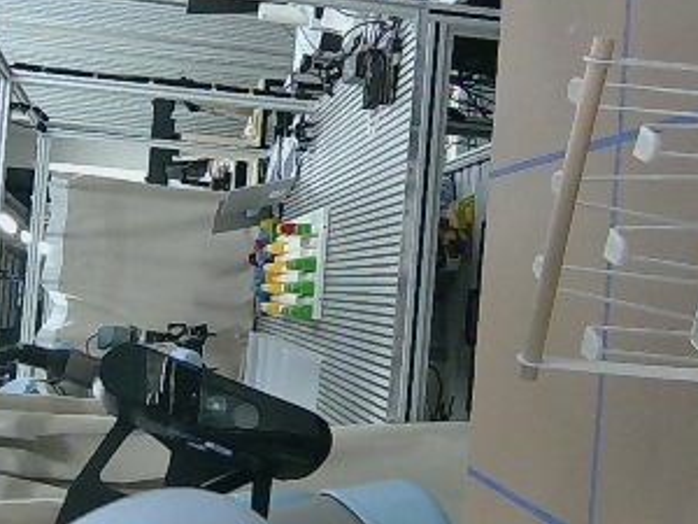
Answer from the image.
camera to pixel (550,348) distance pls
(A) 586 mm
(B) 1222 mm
B
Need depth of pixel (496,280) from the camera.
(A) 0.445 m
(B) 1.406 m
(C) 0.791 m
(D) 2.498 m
B
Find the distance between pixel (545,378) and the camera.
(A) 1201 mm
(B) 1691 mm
A
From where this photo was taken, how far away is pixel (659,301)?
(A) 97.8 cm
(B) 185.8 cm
A
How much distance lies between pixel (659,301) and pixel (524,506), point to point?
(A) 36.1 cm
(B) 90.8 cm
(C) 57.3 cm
A
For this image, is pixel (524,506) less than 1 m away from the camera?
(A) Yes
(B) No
B
